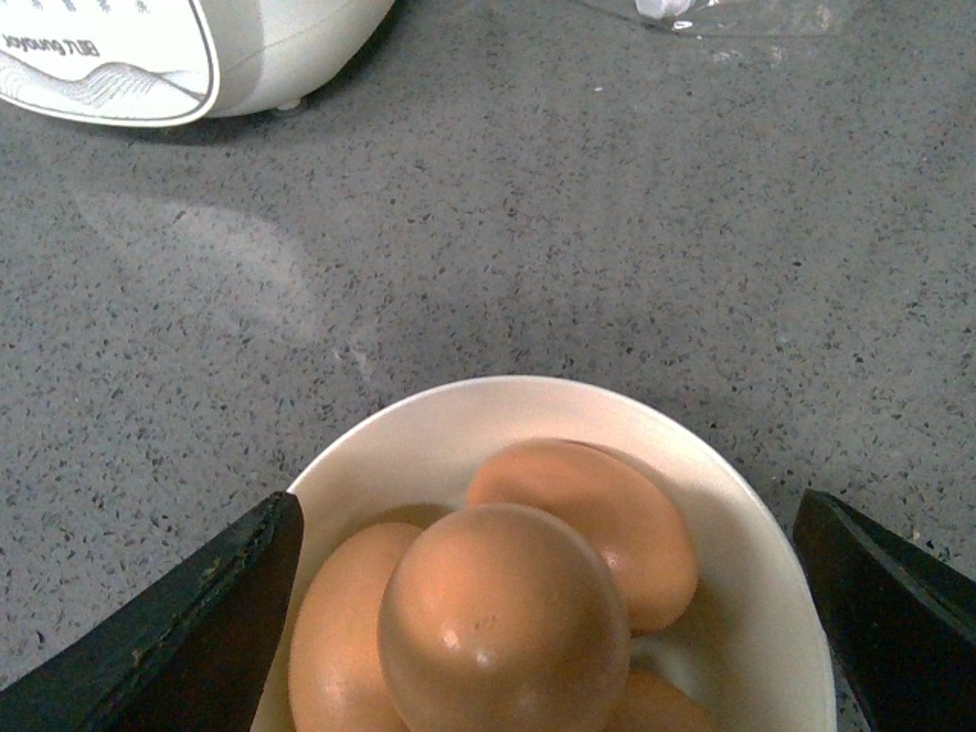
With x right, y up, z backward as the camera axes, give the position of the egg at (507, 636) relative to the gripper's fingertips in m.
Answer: (-0.005, -0.014, 0.016)
